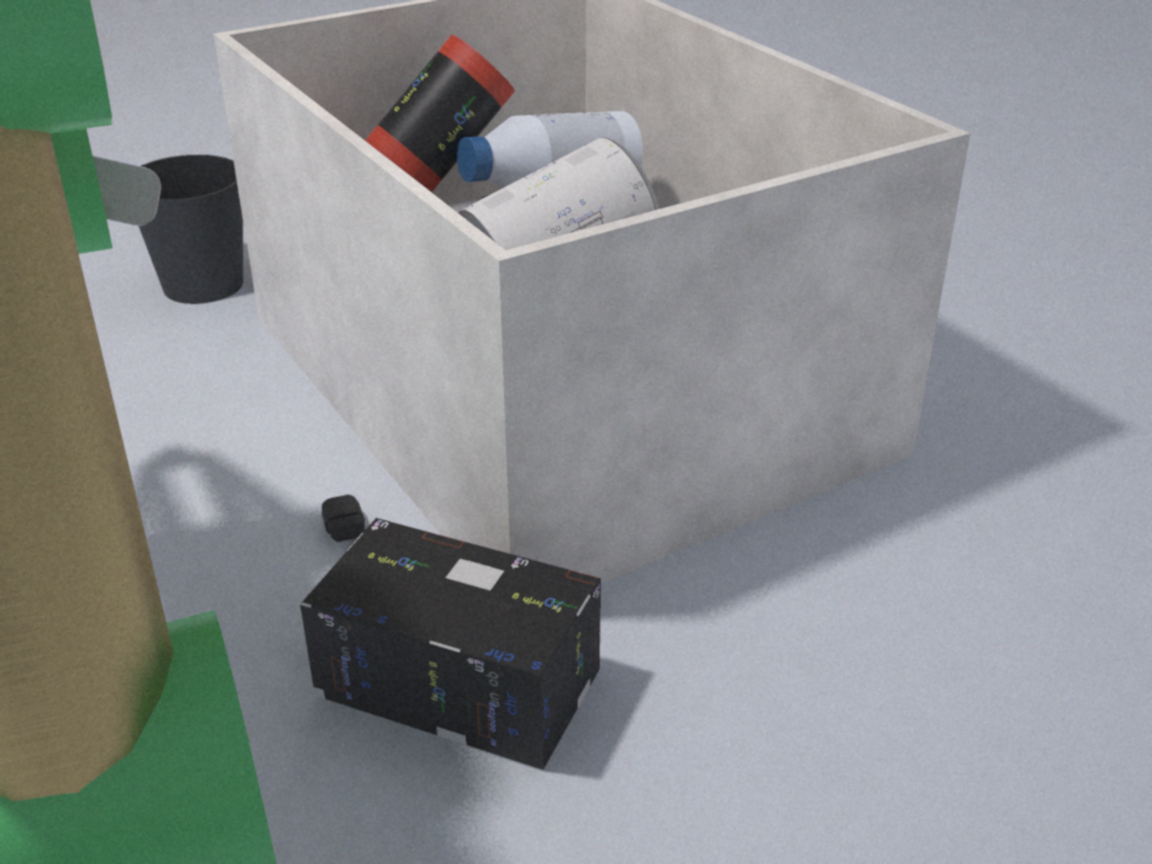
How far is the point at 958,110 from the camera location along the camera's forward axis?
1.366 meters

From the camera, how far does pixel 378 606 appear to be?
2.048ft

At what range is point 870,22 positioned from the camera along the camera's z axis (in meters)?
1.627

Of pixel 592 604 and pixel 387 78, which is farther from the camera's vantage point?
pixel 387 78

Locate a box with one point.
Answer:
(455, 639)

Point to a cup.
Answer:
(197, 228)

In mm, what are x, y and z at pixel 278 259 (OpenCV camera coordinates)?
(-207, -120, 896)

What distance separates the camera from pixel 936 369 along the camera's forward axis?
0.930 metres

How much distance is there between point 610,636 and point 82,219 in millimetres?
361

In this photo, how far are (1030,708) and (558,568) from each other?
0.251 metres

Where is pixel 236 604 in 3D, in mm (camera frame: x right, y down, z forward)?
(-190, 97, 721)

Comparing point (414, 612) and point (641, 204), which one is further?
point (641, 204)

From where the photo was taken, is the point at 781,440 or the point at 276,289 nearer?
the point at 781,440

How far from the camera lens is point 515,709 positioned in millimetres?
606

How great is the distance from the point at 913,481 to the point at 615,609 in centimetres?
22.7

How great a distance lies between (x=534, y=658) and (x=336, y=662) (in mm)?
110

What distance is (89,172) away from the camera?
45.2cm

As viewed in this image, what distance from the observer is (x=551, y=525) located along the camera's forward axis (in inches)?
27.19

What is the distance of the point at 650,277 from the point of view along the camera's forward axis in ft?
2.106
